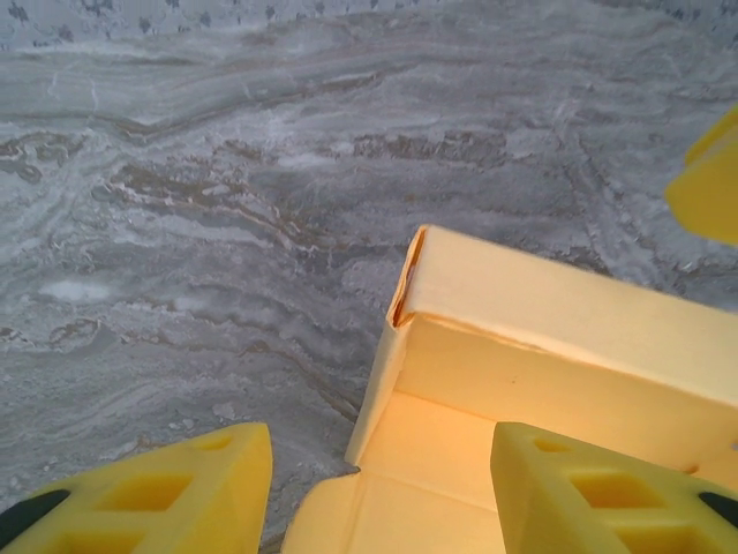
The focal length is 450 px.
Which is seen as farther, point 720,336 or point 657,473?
point 720,336

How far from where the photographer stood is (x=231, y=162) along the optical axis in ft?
0.98

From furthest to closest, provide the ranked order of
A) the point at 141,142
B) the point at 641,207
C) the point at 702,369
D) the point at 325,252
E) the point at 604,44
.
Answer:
the point at 604,44 > the point at 641,207 > the point at 141,142 > the point at 325,252 > the point at 702,369

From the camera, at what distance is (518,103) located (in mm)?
386

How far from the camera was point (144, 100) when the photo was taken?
0.33 m

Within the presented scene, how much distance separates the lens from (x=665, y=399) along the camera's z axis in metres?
0.13

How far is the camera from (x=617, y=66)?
1.475 feet

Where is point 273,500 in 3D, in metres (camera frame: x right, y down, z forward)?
(-0.041, 0.090, 0.183)

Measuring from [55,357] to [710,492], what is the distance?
0.24 meters

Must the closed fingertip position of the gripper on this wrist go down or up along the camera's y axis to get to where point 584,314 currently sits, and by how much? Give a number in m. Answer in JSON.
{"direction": "up", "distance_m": 0.025}

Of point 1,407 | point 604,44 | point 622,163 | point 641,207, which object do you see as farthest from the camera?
point 604,44

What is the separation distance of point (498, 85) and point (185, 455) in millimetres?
407

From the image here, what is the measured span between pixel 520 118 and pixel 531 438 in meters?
0.35

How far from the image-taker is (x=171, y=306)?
23.0cm

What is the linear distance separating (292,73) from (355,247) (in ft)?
0.63

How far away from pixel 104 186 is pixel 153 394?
0.477 feet

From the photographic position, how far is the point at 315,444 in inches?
7.80

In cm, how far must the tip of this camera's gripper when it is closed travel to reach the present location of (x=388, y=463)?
11.3

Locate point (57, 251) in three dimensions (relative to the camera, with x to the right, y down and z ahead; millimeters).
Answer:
(-171, -14, 242)

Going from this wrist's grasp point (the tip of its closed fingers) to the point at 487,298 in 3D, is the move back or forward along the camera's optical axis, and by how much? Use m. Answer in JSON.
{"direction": "forward", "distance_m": 0.031}

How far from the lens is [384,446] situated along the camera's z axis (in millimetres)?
200

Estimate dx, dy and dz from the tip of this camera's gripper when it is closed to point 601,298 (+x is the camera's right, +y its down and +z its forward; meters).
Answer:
(0.065, -0.029, 0.039)

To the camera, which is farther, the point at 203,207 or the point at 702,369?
the point at 203,207

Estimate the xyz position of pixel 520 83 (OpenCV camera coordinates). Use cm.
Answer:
(13.2, -17.5, 40.7)

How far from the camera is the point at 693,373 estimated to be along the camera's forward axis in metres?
0.12

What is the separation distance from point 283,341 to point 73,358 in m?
0.10

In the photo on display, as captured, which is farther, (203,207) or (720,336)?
(203,207)
